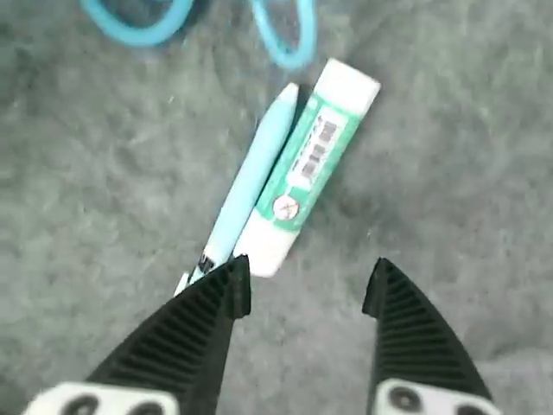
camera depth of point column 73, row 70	5.5 in.
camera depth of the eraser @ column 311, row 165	5.4 in.
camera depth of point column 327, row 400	7.7 in.
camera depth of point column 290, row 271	6.7 in.
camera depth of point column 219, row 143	5.9 in.
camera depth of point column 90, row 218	6.3 in.
